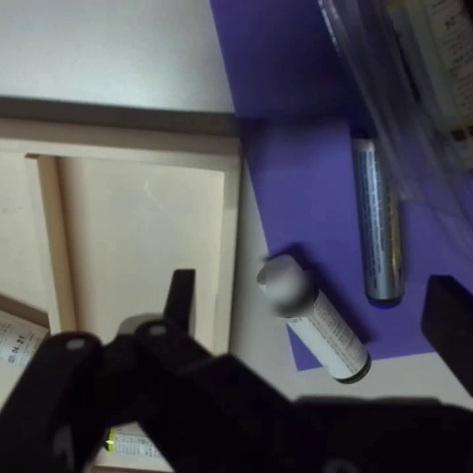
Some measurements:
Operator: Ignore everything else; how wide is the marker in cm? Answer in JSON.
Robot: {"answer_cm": 1.9}
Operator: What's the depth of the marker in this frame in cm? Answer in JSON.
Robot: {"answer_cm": 22.2}
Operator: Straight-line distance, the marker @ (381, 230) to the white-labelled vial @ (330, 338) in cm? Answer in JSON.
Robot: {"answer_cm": 6.0}
